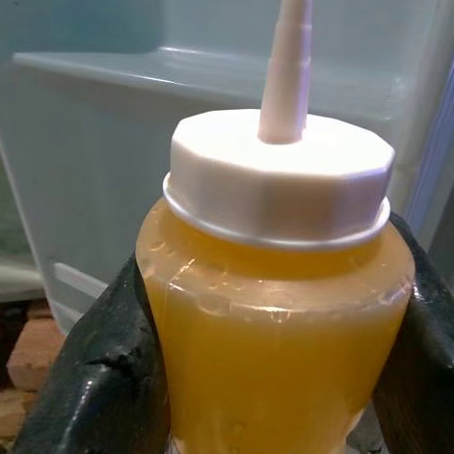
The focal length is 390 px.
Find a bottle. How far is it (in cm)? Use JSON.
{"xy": [276, 264], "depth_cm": 5.8}
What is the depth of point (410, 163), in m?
0.205
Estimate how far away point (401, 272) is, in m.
0.063
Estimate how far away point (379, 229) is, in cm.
6.4
